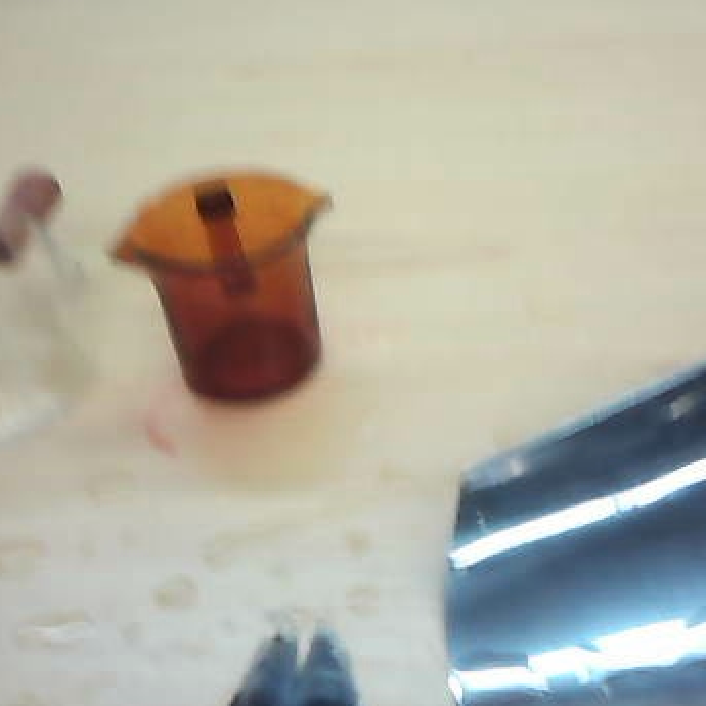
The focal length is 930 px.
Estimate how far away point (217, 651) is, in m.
0.241
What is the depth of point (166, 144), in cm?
46.9
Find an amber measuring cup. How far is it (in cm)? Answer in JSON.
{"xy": [222, 275], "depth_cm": 27.8}
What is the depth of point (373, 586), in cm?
25.3
